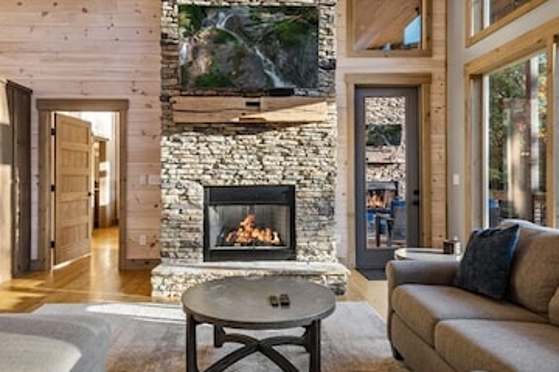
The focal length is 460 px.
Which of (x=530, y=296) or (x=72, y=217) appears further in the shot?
(x=72, y=217)

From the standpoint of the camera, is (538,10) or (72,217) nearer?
(538,10)

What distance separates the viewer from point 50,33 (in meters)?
5.56

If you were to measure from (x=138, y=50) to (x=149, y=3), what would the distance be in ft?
1.98

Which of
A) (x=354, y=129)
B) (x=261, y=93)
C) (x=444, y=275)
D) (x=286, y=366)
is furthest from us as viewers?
(x=354, y=129)

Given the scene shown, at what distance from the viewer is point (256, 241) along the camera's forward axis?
490cm

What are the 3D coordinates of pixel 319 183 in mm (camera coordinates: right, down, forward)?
(409, -26, 4884)

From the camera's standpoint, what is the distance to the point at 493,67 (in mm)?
4885

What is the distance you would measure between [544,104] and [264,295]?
3.08m

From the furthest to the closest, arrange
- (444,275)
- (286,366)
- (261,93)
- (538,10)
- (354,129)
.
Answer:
(354,129) → (261,93) → (538,10) → (444,275) → (286,366)

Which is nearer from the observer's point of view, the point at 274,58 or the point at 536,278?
the point at 536,278

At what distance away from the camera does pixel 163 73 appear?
474 centimetres

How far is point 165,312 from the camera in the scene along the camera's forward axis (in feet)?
12.8

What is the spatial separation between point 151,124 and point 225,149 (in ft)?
4.59

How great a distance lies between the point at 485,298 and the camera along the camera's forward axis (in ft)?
8.93

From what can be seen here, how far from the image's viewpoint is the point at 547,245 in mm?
2561

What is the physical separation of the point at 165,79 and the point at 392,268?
3056mm

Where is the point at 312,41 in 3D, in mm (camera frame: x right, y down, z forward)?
(342, -1533, 4820)

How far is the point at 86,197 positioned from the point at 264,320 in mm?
5152

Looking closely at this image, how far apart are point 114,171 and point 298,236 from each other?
719 cm

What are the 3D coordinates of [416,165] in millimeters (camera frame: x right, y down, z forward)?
(1741, -270, 5937)

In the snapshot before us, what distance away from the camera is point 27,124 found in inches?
217

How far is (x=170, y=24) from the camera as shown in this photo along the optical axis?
473cm
